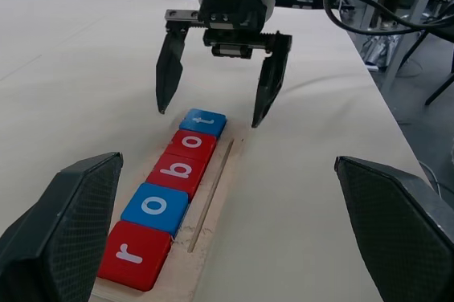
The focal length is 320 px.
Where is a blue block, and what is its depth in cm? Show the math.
Location: (156, 207)
Opposite edges: (132, 198), (183, 215)
Size in the image = √((183 − 132)² + (215 − 198)²) = 54 px
Actual size ≈ 2.9 cm
Depth = focal length × actual size ÷ size in the image = 320 × 2.9 ÷ 54 = 17.2 cm
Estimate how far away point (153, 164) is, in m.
0.23
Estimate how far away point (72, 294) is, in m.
0.07
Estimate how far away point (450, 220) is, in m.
0.06
